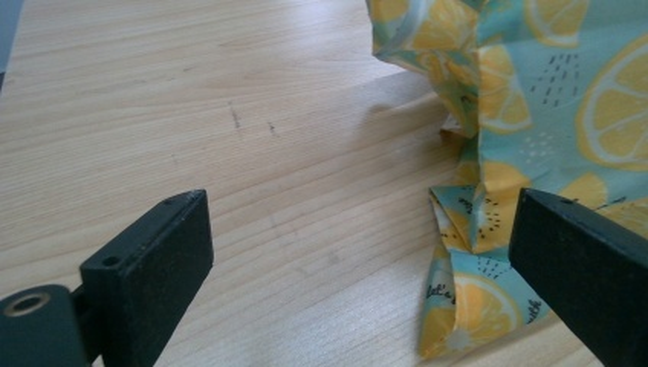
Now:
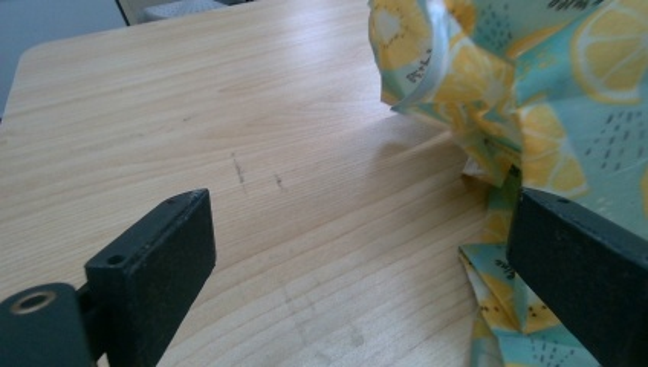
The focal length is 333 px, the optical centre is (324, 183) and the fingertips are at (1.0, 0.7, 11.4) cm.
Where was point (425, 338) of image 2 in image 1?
[393, 261]
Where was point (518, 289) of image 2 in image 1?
[474, 219]
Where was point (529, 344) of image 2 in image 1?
[476, 260]
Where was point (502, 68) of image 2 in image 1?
[475, 18]
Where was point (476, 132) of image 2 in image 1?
[452, 82]
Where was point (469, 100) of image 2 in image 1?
[444, 47]
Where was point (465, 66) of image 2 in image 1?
[440, 14]
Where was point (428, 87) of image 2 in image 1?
[407, 33]
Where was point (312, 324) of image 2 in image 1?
[294, 246]
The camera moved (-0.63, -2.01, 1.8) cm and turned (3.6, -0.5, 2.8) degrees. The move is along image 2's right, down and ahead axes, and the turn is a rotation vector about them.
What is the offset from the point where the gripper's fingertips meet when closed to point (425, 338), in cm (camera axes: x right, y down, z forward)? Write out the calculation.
Match in image 1: (393, 261)
Lens distortion: small
Without the rotation = (393, 261) rotated by (-3.6, 0.5, -2.8) degrees = (402, 280)
Shift in y = 280 − 338 = -58 px
Pixels from centre = 280 − 183 = 97 px
Depth = (focal length × move down − pixels from centre × move ahead) / shift = (333 × (-2.01) − 97 × 1.8) / (-58) = (-669.33 − 174.6) / (-58) = -843.93 / (-58) = 14.6 cm
Right of the camera = (x − centre x) × depth / focal length = (425 − 324) × 14.6 / 333 = 4.4 cm
Down from the camera = (y − centre y) × depth / focal length = (338 − 183) × 14.6 / 333 = 6.8 cm
From the fingertips = (right, down, depth) − fingertips = (4.4, 6.8, 14.6) − (1.0, 0.7, 11.4) = (3.4, 6.1, 3.2) cm
Between the fingers? no
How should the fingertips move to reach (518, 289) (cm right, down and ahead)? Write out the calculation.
Match in image 1: (474, 219)
Lens distortion: small
Without the rotation = (474, 219) rotated by (-3.6, 0.5, -2.8) degrees = (481, 233)
Shift in y = 233 − 289 = -56 px
Pixels from centre = 233 − 183 = 50 px
Depth = (focal length × move down − pixels from centre × move ahead) / shift = (333 × (-2.01) − 50 × 1.8) / (-56) = (-669.33 − 90) / (-56) = -759.33 / (-56) = 13.6 cm
Right of the camera = (x − centre x) × depth / focal length = (518 − 324) × 13.6 / 333 = 7.9 cm
Down from the camera = (y − centre y) × depth / focal length = (289 − 183) × 13.6 / 333 = 4.3 cm
From the fingertips = (right, down, depth) − fingertips = (7.9, 4.3, 13.6) − (1.0, 0.7, 11.4) = (6.9, 3.6, 2.2) cm
Between the fingers? no
